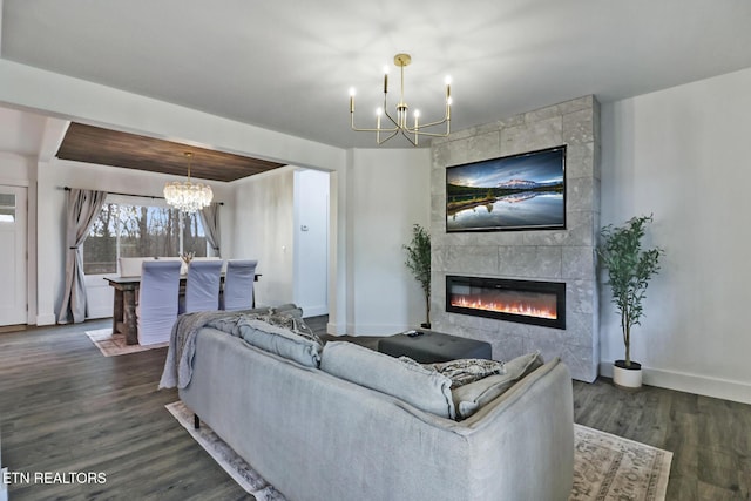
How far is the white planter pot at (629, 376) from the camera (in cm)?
326.4
